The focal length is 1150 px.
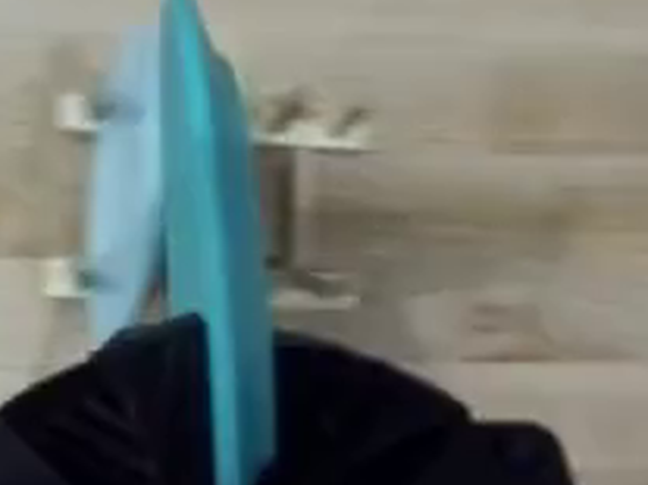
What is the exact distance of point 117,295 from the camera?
0.398 meters

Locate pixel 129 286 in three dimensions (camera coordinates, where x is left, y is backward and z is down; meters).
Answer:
(0.066, -0.382, 0.015)

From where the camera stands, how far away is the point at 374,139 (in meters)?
0.499

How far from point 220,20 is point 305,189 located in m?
0.081

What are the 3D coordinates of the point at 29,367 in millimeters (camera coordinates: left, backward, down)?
(121, -460, 51)

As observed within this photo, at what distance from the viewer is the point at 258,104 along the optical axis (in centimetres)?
48.9

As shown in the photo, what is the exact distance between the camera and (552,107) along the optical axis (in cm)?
51.6

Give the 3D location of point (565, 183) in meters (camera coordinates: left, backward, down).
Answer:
(-0.104, -0.514, -0.026)

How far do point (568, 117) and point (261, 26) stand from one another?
0.141 metres

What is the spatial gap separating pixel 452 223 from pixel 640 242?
0.085 meters

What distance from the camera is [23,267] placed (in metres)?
0.464

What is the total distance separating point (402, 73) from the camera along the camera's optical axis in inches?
19.85

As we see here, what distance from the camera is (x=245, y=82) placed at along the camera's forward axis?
0.490 meters

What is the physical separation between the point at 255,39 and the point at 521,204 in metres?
0.136

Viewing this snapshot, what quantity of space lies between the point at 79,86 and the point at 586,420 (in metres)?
0.261

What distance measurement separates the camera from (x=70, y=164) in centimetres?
47.2

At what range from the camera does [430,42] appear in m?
0.508

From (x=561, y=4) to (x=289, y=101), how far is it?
13.3cm
